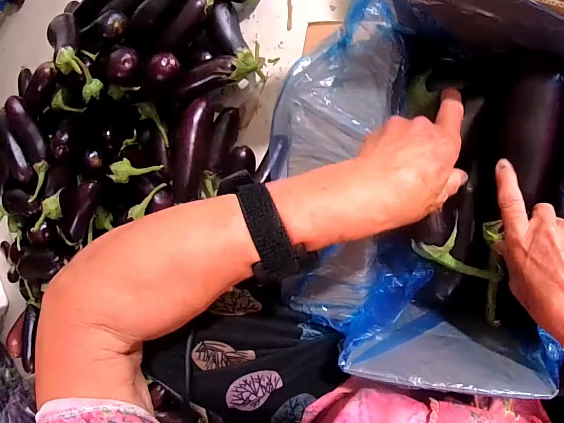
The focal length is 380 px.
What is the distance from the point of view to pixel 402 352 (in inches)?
11.32

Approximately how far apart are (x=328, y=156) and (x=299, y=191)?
118 millimetres

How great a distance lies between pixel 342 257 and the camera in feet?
1.114

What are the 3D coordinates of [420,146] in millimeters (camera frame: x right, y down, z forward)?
(99, -48, 255)

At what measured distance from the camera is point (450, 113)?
277mm

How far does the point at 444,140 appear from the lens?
0.851 feet

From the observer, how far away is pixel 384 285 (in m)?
0.367

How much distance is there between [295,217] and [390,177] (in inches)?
2.76

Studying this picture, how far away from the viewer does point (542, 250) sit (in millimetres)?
224

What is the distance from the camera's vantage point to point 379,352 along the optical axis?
28.8 cm

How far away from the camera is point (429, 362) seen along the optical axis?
26.7cm

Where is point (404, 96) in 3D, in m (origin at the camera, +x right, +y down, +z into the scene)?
(0.112, -0.112, 0.334)

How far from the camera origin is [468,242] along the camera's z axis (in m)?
0.347

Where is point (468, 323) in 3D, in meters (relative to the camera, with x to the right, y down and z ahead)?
(0.191, 0.120, 0.345)
